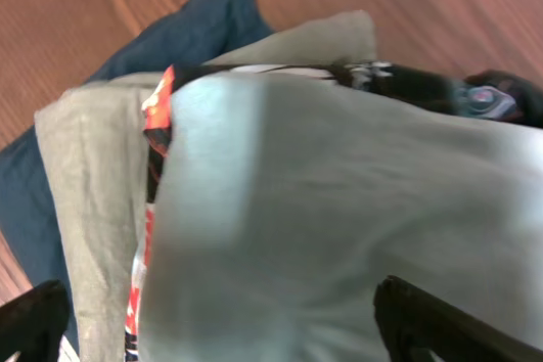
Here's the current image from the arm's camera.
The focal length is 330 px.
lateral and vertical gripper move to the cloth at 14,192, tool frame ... left 14.3 cm, down 3.6 cm
